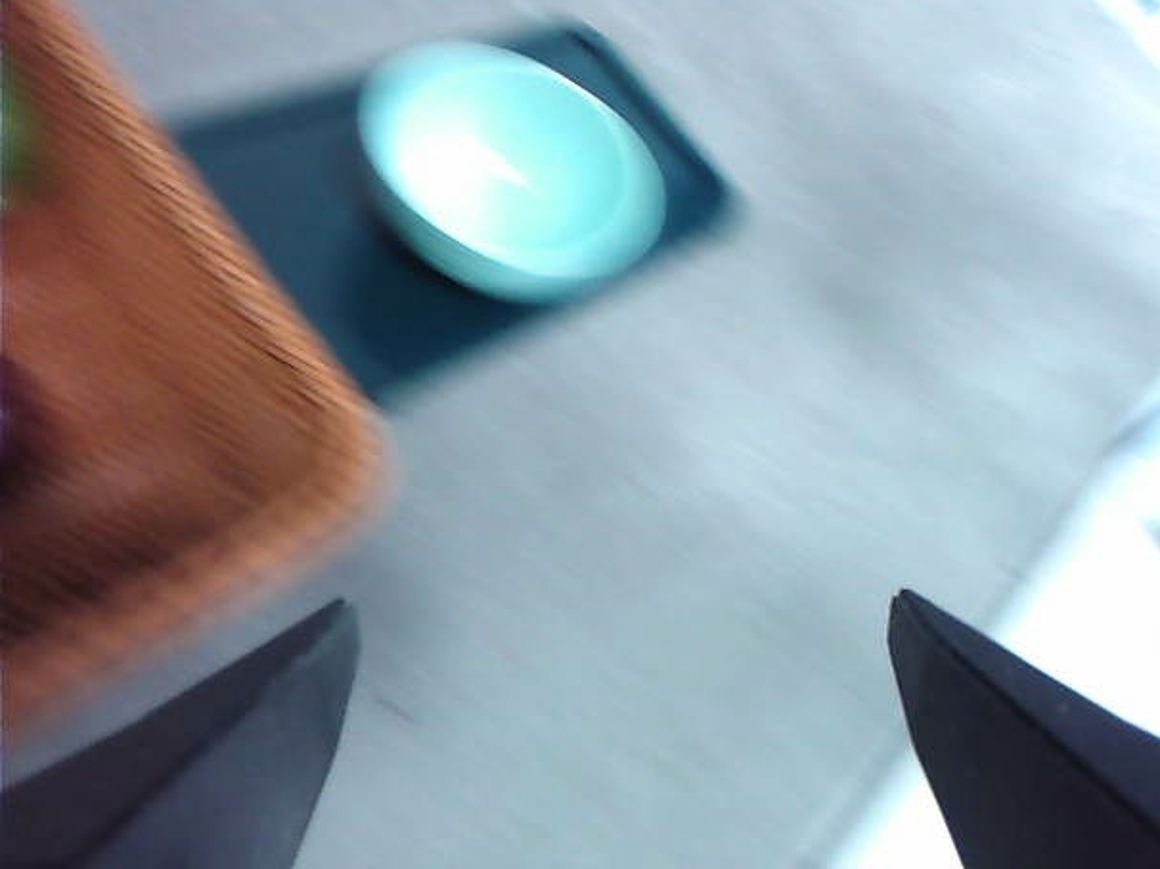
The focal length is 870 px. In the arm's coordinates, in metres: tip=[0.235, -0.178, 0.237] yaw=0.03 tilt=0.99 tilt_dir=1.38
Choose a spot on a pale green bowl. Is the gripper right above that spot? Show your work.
Pale green bowl: pixel (512, 178)
Where the gripper would land: (433, 845)
Error right in the picture ≈ 0.000 m
Error up in the picture ≈ 0.291 m
Picture right, in the arm's axes = (cos(yaw), sin(yaw)) = (cos(0.03), sin(0.03)) = (1.000, 0.030)
Picture up, in the arm's axes = (-sin(yaw), cos(yaw)) = (-0.030, 1.000)
Move = error right × picture right + error up × picture up = 0.000 × (1.000, 0.030) + 0.291 × (-0.030, 1.000) = (-0.009, 0.291) m
Goal = tip + move = (0.235, -0.178) + (-0.009, 0.291) = (0.226, 0.113) m
Length of the move = √((-0.009)² + 0.291²) = 0.291 m
Lined up (within 0.02 m)? 0.291 ≥ 0.02, so no
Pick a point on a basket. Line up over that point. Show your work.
Basket: pixel (194, 443)
Where the gripper would land: (433, 845)
Error right in the picture ≈ -0.104 m
Error up in the picture ≈ 0.125 m
Picture right, in the arm's axes = (cos(yaw), sin(yaw)) = (cos(0.03), sin(0.03)) = (1.000, 0.030)
Picture up, in the arm's axes = (-sin(yaw), cos(yaw)) = (-0.030, 1.000)
Move = error right × picture right + error up × picture up = -0.104 × (1.000, 0.030) + 0.125 × (-0.030, 1.000) = (-0.108, 0.122) m
Goal = tip + move = (0.235, -0.178) + (-0.108, 0.122) = (0.127, -0.056) m
Length of the move = √((-0.108)² + 0.122²) = 0.163 m
Already lined up (within 0.02 m)? 0.163 ≥ 0.02, so no
